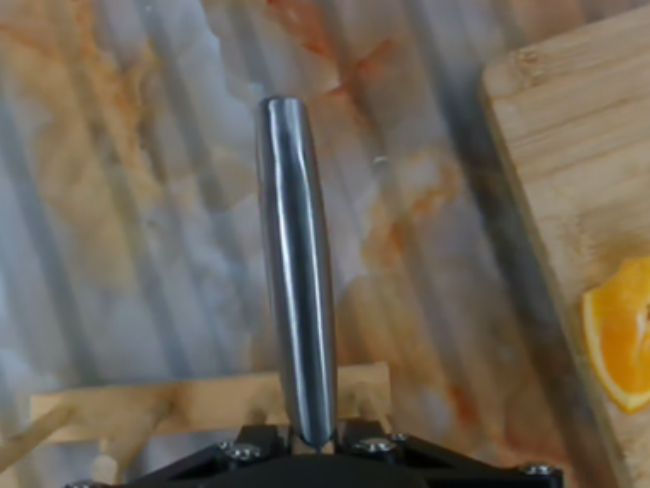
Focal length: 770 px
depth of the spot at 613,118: 13.9in
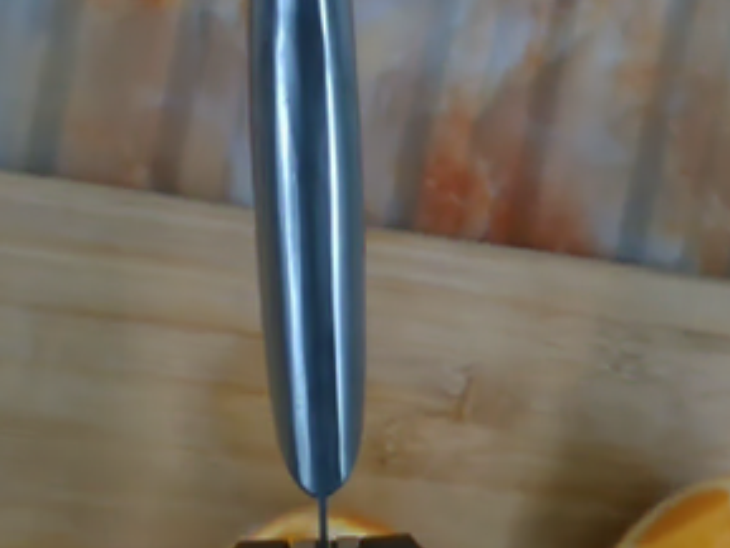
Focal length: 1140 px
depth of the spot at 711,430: 15.2in
